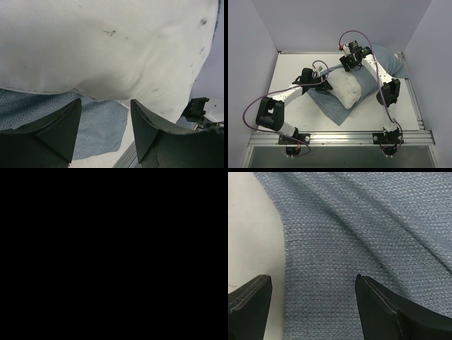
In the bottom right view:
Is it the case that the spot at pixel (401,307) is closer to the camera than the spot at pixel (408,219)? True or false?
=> true
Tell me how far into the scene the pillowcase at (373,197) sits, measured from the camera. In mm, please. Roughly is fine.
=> It's about 144mm away.
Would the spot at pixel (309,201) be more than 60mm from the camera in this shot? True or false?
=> true
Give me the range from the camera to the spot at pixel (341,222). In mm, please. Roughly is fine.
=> The camera is 150mm from the spot at pixel (341,222).
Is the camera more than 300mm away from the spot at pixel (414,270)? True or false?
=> false
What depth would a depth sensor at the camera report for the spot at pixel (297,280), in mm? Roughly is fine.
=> Somewhere near 143mm.
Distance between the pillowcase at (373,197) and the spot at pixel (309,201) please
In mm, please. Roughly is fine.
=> Close to 41mm.
